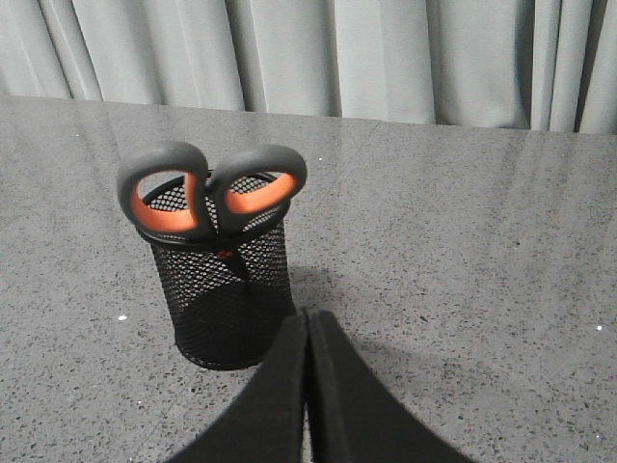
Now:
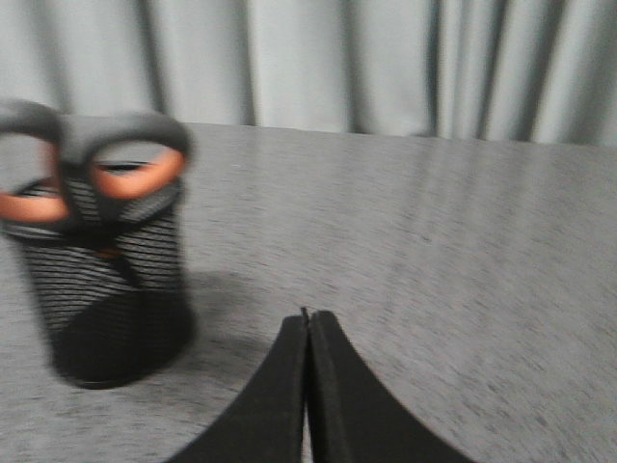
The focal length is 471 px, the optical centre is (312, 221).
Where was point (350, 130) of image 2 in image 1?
[435, 121]
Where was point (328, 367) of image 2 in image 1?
on the gripper
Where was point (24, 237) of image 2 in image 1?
[159, 241]
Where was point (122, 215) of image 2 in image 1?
[244, 227]
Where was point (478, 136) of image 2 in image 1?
[573, 130]
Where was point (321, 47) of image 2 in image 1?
[409, 39]
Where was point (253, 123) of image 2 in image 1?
[336, 114]
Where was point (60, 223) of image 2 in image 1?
[190, 232]
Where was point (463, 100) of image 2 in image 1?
[558, 92]
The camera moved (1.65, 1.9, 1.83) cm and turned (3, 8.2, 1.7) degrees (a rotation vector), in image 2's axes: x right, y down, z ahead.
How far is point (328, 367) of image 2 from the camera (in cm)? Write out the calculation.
Same point in image 1: it moves with the camera, so can't triangulate
Depth ≈ 8.6 cm
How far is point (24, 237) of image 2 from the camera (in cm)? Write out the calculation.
Same point in image 1: (159, 241)
Lens distortion: small
Without the rotation = (159, 241) rotated by (-3, -8.2, -1.7) degrees = (81, 274)
Shift in x = 81 - 24 = 57 px
Pixels from centre = 81 - 312 = -231 px
Depth = (focal length * move right - pixels from centre * move ahead) / shift = (471 * 1.65 - (-231) * 1.83) / 57 = (777.15 - (-422.73)) / 57 = 1199.88 / 57 = 21.1 cm
